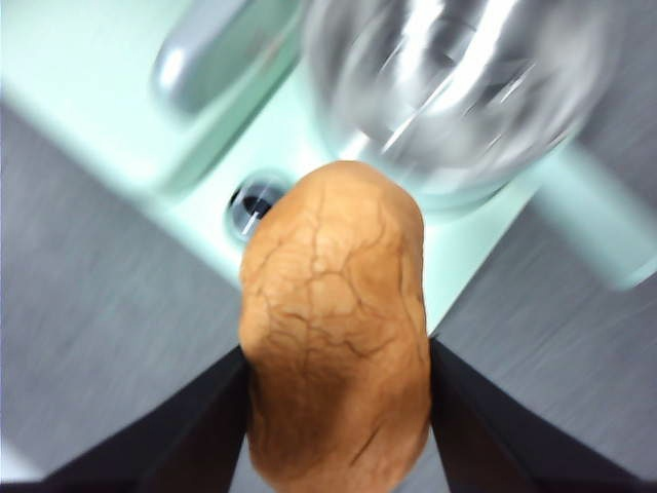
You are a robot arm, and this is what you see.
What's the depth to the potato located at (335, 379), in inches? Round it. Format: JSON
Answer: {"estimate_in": 4}
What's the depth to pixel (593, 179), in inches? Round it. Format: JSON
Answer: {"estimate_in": 10}
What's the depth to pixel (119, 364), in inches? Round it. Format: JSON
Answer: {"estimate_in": 14}
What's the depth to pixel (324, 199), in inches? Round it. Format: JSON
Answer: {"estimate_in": 5}
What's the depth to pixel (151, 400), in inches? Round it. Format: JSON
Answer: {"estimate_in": 14}
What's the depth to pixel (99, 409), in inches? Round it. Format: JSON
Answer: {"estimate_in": 14}
